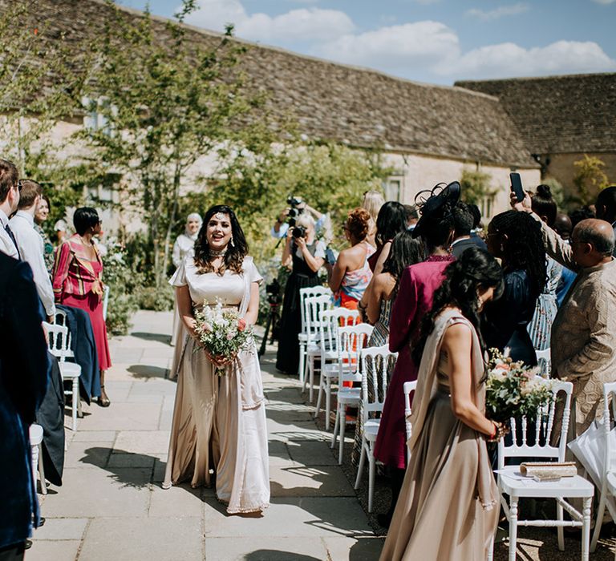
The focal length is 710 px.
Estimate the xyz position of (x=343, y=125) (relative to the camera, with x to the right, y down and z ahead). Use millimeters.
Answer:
(1259, -5475, 24938)

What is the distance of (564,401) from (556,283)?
204 cm

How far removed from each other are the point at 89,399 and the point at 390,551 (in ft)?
14.7

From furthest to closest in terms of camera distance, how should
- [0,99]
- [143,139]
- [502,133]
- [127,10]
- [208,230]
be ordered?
[502,133] > [127,10] > [143,139] > [0,99] > [208,230]

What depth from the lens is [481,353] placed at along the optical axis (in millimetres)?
3490

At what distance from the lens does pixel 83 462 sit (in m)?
5.86

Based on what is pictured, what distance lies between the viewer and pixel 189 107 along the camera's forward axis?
14781 millimetres

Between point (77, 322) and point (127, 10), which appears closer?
point (77, 322)

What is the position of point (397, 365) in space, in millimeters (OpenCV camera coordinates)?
(581, 550, 4594)

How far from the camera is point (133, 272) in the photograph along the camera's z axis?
49.4ft

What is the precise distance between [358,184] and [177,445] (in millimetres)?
13151

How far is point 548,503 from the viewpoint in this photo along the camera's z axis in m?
5.16

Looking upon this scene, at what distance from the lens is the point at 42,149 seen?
38.1 ft

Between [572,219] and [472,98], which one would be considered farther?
[472,98]

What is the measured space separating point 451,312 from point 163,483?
299 cm

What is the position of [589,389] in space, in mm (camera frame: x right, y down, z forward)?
(1826, 704, 4578)

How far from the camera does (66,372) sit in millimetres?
6469

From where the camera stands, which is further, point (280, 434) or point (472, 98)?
point (472, 98)

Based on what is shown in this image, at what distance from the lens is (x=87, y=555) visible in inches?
167

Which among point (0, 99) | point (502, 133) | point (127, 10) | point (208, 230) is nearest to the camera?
point (208, 230)

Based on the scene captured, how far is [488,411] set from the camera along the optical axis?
11.4 ft

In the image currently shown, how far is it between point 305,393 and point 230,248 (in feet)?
12.1

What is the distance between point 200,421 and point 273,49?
23650 mm
